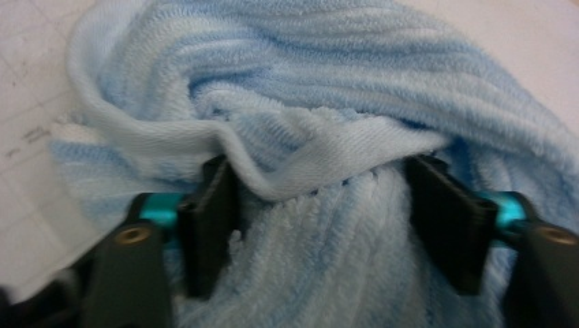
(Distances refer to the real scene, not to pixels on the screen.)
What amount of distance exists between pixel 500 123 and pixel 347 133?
4.7 centimetres

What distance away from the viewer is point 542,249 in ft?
0.197

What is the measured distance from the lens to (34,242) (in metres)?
0.095

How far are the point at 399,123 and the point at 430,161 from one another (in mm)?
18

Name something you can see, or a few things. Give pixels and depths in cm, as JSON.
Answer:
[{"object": "towel", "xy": [321, 103], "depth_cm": 11.0}]

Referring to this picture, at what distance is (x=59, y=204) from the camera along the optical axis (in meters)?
0.100

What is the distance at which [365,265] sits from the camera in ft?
0.277

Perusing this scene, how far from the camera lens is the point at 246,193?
95mm

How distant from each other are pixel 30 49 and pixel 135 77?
5.6cm

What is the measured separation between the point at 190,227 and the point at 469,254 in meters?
0.068

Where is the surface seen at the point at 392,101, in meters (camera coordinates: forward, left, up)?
(0.104, -0.037, 0.022)

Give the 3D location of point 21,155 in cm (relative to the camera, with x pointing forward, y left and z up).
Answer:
(10.5, 9.5, 0.3)

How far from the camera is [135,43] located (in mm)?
114

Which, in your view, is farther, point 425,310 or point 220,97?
point 220,97

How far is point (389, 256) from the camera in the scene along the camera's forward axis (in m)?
0.086

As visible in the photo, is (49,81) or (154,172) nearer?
(154,172)

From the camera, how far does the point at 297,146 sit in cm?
9.8
